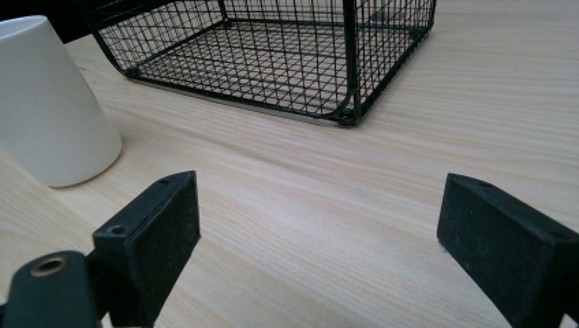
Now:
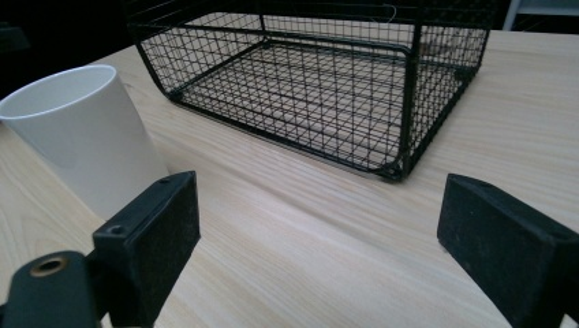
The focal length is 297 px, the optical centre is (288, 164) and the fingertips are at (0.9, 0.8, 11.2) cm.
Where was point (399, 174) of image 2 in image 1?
[352, 117]
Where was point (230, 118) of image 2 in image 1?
[186, 86]
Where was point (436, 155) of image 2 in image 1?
[390, 101]
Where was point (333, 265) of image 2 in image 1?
[289, 203]
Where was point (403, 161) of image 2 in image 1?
[354, 106]
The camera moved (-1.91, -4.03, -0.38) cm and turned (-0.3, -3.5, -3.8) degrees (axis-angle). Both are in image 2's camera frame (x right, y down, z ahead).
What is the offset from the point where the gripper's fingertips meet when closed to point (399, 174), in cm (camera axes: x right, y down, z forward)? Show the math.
Match in image 1: (352, 117)
Lens distortion: small
Without the rotation = (352, 117) rotated by (0.3, 3.5, 3.8) degrees = (374, 120)
Disparity in y = 120 - 174 = -54 px
Pixels from centre = 120 - 164 = -44 px
Depth = (focal length × move down - pixels from centre × move ahead) / disparity = (297 × (-4.03) - (-44) × (-0.38)) / (-54) = (-1196.91 - 16.72) / (-54) = -1213.63 / (-54) = 22.5 cm
Right of the camera = (x - centre x) × depth / focal length = (399 - 288) × 22.5 / 297 = 8.4 cm
Down from the camera = (y - centre y) × depth / focal length = (174 - 164) × 22.5 / 297 = 0.8 cm
From the fingertips = (right, down, depth) - fingertips = (8.4, 0.8, 22.5) - (0.9, 0.8, 11.2) = (7.5, 0.0, 11.3) cm
Between the fingers? no
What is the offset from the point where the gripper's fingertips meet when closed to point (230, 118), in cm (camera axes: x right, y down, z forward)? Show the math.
Match in image 1: (186, 86)
Lens distortion: small
Without the rotation = (186, 86) rotated by (0.3, 3.5, 3.8) degrees = (211, 80)
Disparity in y = 80 - 118 = -38 px
Pixels from centre = 80 - 164 = -84 px
Depth = (focal length × move down - pixels from centre × move ahead) / disparity = (297 × (-4.03) - (-84) × (-0.38)) / (-38) = (-1196.91 - 31.92) / (-38) = -1228.83 / (-38) = 32.3 cm
Right of the camera = (x - centre x) × depth / focal length = (230 - 288) × 32.3 / 297 = -6.3 cm
Down from the camera = (y - centre y) × depth / focal length = (118 - 164) × 32.3 / 297 = -5.0 cm
From the fingertips = (right, down, depth) - fingertips = (-6.3, -5.0, 32.3) - (0.9, 0.8, 11.2) = (-7.2, -5.8, 21.1) cm
Between the fingers? no
